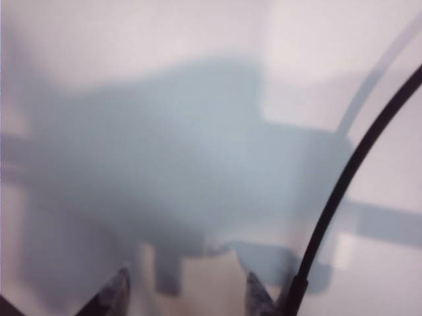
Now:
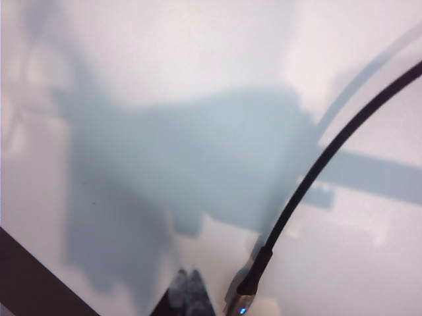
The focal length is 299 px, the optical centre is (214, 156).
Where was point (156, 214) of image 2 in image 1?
[110, 216]
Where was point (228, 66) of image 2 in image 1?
[185, 38]
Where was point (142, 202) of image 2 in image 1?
[94, 202]
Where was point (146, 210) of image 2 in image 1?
[98, 211]
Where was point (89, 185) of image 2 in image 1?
[32, 184]
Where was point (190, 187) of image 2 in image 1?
[148, 182]
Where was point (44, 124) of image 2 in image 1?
out of view
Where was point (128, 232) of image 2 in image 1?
[78, 239]
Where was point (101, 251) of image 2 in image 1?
[49, 262]
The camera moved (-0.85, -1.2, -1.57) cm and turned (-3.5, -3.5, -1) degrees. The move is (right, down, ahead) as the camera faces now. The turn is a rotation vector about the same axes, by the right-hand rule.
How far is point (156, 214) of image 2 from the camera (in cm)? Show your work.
Same point in image 1: (110, 216)
Lens distortion: small
With the camera's turn undone = (110, 216) rotated by (3.5, 3.5, 1) degrees = (130, 195)
Disparity in x = 130 - 156 = -26 px
Pixels from centre = 130 - 214 = -84 px
Depth = (focal length * move right - pixels from centre * move ahead) / disparity = (299 * (-0.85) - (-84) * (-1.57)) / (-26) = (-254.15 - 131.88) / (-26) = -386.03 / (-26) = 14.8 cm
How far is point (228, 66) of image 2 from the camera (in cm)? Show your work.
Same point in image 1: (185, 38)
Lens distortion: small
With the camera's turn undone = (185, 38) rotated by (3.5, 3.5, 1) degrees = (205, 17)
Disparity in y = 17 - 66 = -49 px
Pixels from centre = 17 - 156 = -139 px
Depth = (focal length * move down - pixels from centre * move ahead) / disparity = (299 * (-1.2) - (-139) * (-1.57)) / (-49) = (-358.8 - 218.23) / (-49) = -577.03 / (-49) = 11.8 cm
